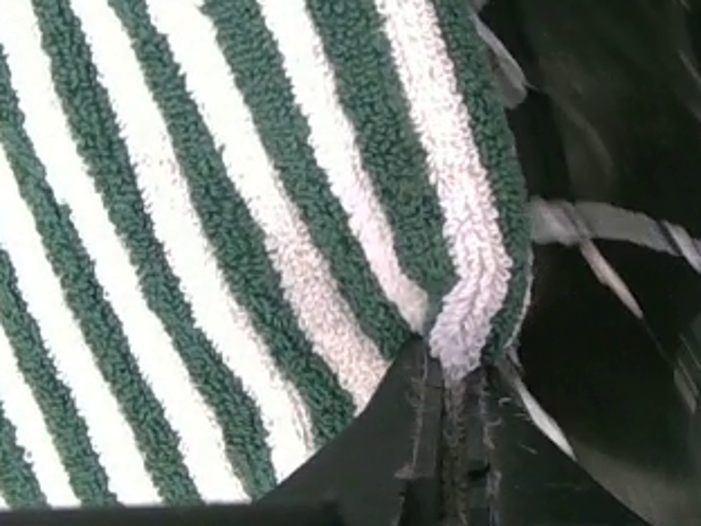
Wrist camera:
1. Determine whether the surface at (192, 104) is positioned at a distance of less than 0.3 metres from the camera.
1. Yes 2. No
1.
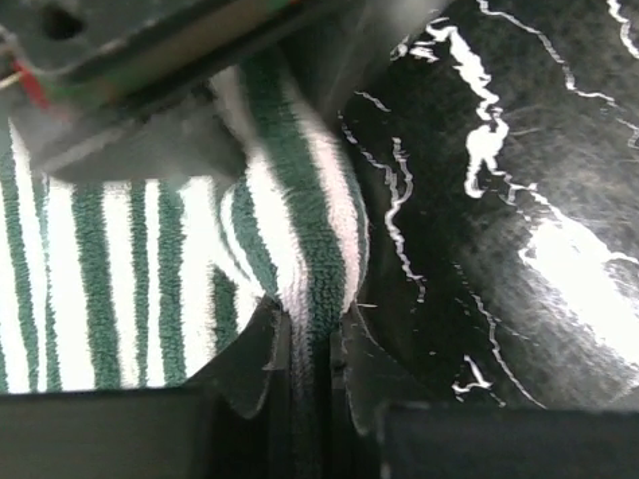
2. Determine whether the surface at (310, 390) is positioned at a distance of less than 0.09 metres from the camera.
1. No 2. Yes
1.
